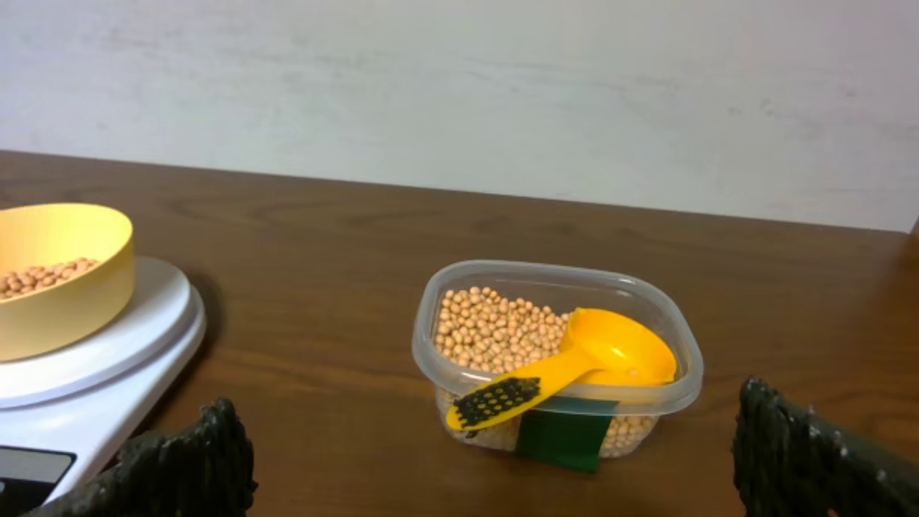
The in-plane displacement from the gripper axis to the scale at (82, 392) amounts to 22.3 cm left and 10.4 cm down.
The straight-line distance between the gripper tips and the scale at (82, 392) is 28.6 cm.
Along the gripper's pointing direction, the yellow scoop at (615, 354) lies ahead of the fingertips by 17.7 cm.
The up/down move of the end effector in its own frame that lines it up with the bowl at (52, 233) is 4.1 cm down.
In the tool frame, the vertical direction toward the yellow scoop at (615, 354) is down.
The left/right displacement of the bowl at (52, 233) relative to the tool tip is 28.4 cm left.
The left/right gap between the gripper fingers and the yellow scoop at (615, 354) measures 8.1 cm right.
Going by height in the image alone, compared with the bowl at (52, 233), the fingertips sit lower.
